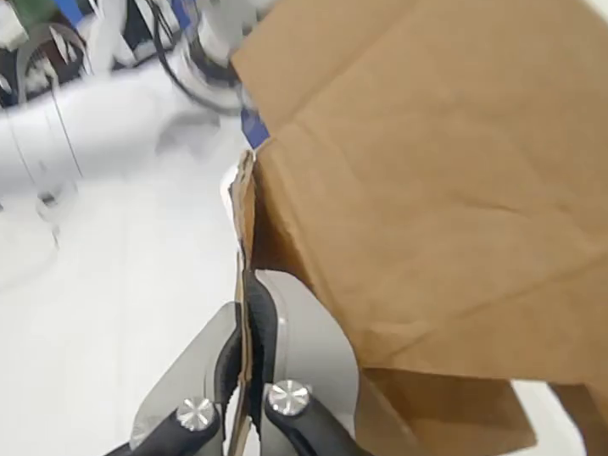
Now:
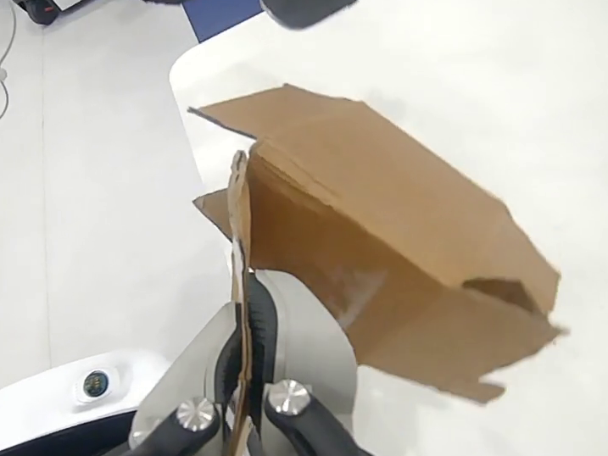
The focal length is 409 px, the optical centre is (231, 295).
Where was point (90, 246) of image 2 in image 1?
[161, 349]
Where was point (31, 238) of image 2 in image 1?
[109, 344]
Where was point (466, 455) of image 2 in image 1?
out of view
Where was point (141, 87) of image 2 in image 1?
[209, 203]
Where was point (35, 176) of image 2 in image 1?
[115, 287]
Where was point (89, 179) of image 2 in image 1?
[162, 287]
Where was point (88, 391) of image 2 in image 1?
out of view
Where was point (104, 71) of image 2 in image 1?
[177, 193]
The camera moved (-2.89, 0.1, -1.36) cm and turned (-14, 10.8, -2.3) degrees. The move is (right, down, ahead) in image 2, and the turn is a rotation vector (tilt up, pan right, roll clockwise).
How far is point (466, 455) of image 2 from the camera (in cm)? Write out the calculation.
In image 1: out of view, so can't triangulate
Estimated depth ≈ 30.4 cm
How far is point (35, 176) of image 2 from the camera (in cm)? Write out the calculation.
In image 1: (115, 287)
Lens distortion: too large to triangulate
Estimated depth ≈ 158.2 cm
